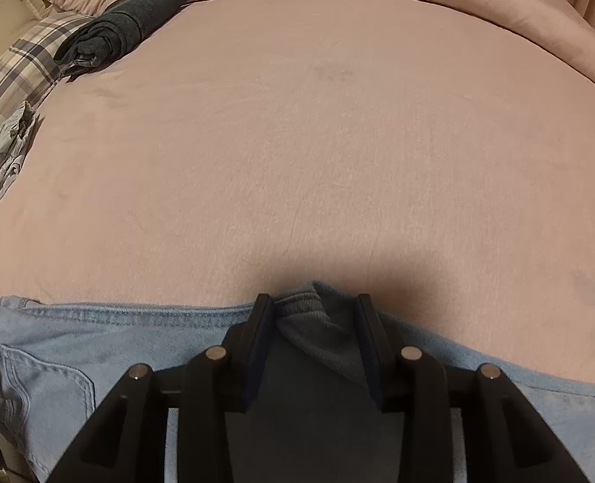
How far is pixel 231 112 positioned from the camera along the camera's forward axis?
0.560 ft

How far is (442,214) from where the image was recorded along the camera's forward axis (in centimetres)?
12.6

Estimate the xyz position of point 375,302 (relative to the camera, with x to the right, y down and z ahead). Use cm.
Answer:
(3.4, 2.7, 11.4)

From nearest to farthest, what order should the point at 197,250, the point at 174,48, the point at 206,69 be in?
the point at 197,250 → the point at 206,69 → the point at 174,48

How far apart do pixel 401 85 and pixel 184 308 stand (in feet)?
0.675

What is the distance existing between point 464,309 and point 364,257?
0.056m

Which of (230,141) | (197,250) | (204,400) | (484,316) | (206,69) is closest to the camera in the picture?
(204,400)

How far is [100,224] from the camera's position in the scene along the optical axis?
14.8 cm

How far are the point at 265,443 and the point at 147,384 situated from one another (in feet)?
0.198

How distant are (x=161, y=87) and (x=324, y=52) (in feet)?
0.513

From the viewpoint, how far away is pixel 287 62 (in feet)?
0.627

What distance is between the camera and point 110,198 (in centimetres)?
15.5

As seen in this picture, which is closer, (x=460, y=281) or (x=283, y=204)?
(x=460, y=281)

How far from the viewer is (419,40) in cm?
19.9

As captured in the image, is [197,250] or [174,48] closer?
[197,250]

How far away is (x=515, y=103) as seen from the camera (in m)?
0.156

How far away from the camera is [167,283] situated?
127 millimetres

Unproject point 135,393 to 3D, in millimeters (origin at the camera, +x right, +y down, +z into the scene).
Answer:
(-49, 44, 59)

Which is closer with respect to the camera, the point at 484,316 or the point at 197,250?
the point at 484,316

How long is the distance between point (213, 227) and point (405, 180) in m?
0.106

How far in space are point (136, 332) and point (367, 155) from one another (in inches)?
6.24

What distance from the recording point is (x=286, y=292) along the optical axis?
11.9 centimetres

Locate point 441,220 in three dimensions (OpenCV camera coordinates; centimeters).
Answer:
(7.4, -1.1, 12.5)
